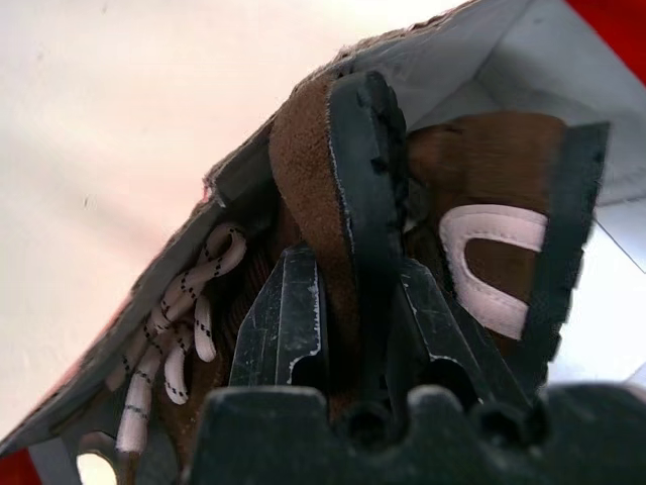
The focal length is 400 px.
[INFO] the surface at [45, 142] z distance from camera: 6.4 inches
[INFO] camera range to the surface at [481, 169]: 4.3 inches
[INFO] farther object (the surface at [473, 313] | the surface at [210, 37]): The surface at [210, 37]
